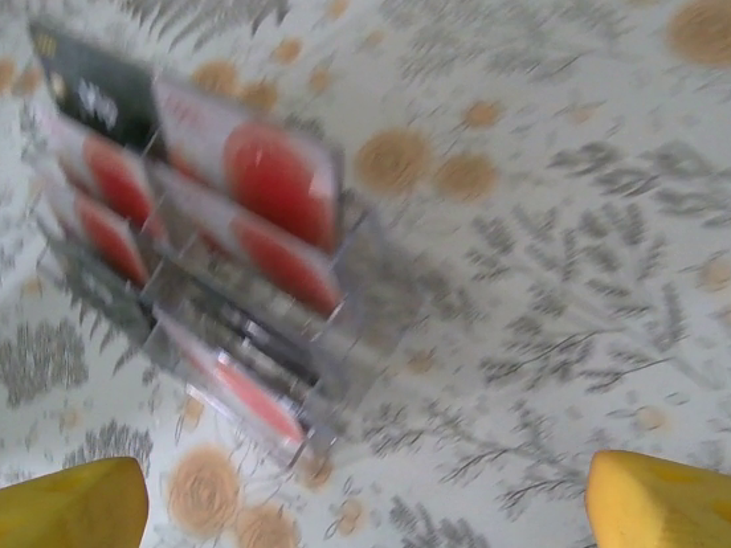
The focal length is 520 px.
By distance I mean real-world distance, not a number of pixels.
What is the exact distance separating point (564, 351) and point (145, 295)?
0.19 meters

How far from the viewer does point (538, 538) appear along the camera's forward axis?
0.667 ft

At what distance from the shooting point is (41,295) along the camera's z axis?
0.32 m

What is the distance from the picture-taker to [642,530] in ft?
0.25

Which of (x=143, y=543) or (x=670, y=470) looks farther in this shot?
(x=143, y=543)

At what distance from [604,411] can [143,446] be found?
224 mm

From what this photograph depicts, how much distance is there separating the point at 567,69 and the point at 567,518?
217 mm

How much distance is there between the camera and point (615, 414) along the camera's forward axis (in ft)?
0.69

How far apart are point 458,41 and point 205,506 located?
283 millimetres

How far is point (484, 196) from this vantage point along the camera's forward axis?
26.0cm

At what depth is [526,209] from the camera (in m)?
0.25

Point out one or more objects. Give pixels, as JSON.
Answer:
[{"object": "clear rack", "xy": [329, 363]}]

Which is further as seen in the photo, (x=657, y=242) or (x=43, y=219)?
(x=43, y=219)

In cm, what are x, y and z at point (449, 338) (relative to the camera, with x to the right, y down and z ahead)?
(3.9, 3.0, 24.1)

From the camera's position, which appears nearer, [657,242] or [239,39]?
[657,242]

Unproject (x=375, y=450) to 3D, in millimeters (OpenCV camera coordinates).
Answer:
(4, 80, 233)

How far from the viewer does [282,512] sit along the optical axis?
0.23 meters

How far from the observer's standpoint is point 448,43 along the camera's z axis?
300 millimetres
